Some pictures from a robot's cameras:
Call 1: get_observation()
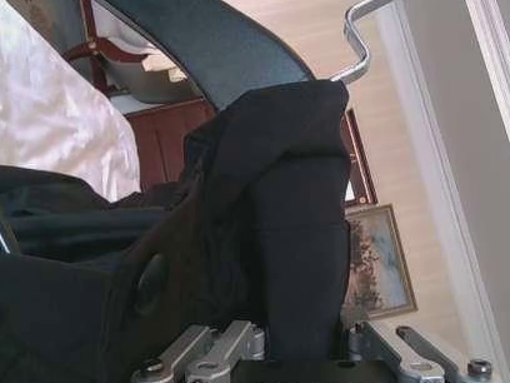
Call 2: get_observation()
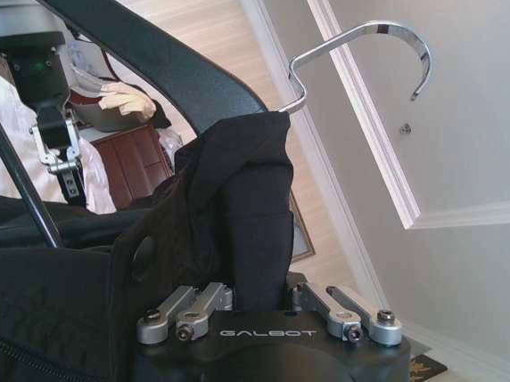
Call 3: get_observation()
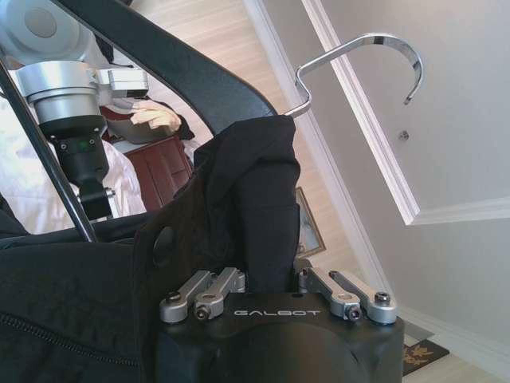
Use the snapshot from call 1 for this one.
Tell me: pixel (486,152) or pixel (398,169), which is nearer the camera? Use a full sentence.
Of pixel (486,152) and pixel (398,169), the shallower in depth is pixel (486,152).
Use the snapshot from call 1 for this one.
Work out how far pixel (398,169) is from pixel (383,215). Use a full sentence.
Measured point to point, pixel (398,169) and pixel (383,215) are 39 centimeters apart.
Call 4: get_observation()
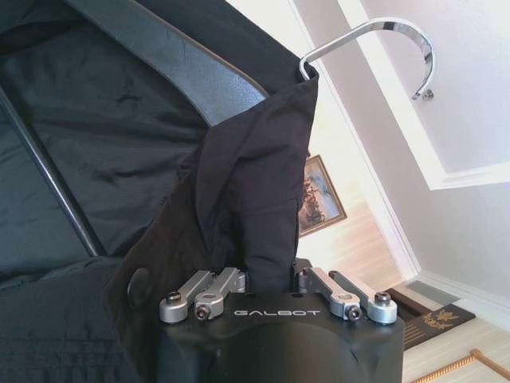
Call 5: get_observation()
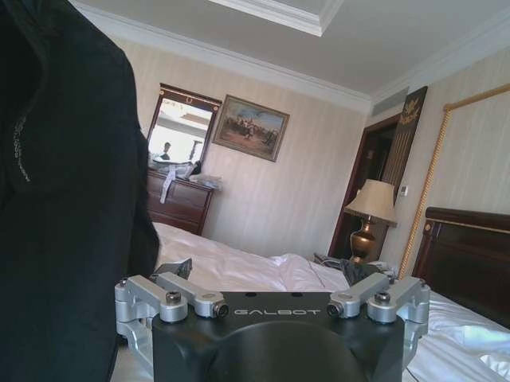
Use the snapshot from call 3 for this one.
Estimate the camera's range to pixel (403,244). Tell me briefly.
Measured from the camera, pixel (403,244) is 301 centimeters away.
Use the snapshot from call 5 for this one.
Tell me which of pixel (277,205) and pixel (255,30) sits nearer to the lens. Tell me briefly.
Depth-wise, of pixel (277,205) and pixel (255,30), the nearer is pixel (255,30).
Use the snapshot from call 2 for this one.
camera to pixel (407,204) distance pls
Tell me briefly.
Pixel (407,204) sits 288 centimeters from the camera.
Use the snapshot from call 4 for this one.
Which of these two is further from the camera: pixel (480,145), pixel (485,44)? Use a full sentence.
Of the two, pixel (480,145) and pixel (485,44), the farther is pixel (480,145).
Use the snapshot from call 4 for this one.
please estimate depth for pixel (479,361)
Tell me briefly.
The camera depth at pixel (479,361) is 199 centimeters.
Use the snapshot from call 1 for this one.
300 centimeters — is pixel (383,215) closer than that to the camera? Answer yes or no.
No
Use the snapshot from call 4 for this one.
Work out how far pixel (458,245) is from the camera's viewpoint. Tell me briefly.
The z-distance from the camera to pixel (458,245) is 268 centimeters.
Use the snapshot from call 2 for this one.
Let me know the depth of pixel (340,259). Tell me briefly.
The z-distance from the camera to pixel (340,259) is 380 centimeters.
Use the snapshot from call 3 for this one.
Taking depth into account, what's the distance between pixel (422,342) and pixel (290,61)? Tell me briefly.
The distance from pixel (422,342) to pixel (290,61) is 339 centimeters.
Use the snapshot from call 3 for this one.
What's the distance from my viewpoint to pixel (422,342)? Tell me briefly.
The distance between the lens and pixel (422,342) is 270 centimeters.
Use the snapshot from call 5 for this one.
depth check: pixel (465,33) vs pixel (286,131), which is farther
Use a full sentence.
When pixel (465,33) and pixel (286,131) are compared by camera distance, the farther is pixel (286,131).
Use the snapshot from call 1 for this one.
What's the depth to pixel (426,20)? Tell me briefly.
Pixel (426,20) is at a depth of 354 centimeters.
